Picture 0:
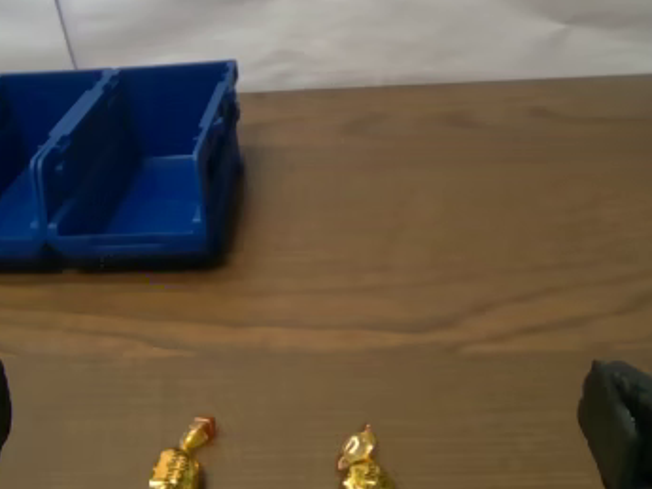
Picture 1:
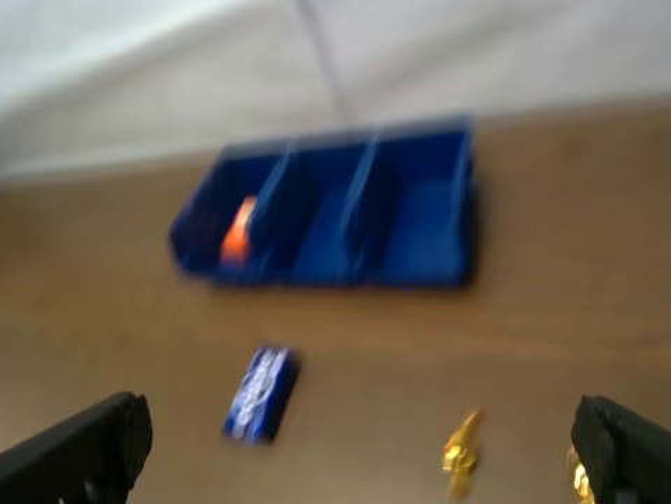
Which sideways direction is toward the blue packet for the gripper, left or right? left
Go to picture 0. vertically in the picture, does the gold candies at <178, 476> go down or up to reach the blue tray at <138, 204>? up
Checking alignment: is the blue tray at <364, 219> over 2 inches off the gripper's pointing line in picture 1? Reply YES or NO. YES
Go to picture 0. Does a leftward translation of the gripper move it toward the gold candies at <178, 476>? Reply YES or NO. YES
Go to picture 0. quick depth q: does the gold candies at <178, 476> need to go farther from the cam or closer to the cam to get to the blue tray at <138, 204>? farther
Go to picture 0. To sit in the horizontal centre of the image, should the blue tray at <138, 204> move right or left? right
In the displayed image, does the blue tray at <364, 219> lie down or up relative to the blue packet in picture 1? up
